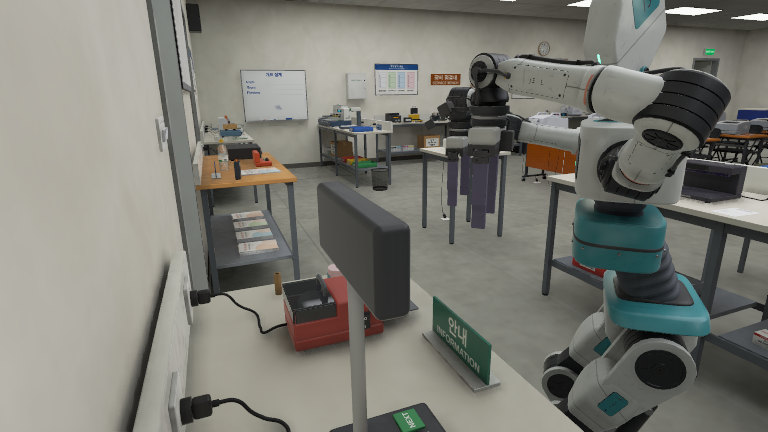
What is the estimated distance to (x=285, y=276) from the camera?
3213mm

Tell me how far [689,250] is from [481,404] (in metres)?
3.780

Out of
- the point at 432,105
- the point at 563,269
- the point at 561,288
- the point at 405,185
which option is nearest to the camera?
the point at 563,269

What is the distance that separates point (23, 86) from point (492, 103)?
24.61 inches

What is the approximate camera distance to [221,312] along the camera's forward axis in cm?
102.7

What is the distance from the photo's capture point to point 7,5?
33.8 centimetres

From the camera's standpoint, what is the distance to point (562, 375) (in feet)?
4.360

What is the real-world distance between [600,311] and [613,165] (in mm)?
689

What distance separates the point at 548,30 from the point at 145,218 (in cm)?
1038.2

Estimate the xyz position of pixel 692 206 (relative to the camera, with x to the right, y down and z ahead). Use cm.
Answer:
(137.6, -4.2, 190.8)

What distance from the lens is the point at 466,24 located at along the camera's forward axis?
28.527 feet

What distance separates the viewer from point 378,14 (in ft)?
26.229

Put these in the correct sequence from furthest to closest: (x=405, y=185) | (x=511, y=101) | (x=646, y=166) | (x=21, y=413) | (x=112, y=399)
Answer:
(x=511, y=101) → (x=405, y=185) → (x=646, y=166) → (x=112, y=399) → (x=21, y=413)

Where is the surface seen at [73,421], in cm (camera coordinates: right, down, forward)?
(-26.7, 17.7, 36.8)

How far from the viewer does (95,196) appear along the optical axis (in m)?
0.516

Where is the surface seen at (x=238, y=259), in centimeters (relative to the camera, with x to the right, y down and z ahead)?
(-96.9, 29.0, 285.0)

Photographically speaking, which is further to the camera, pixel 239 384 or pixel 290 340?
pixel 290 340

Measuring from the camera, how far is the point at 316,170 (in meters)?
7.824

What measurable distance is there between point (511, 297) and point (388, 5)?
266.43 inches

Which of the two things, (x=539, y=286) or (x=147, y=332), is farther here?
(x=539, y=286)

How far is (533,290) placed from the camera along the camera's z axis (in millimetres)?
2923

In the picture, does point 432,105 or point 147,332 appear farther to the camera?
point 432,105

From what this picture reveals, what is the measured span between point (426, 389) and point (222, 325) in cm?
49.5
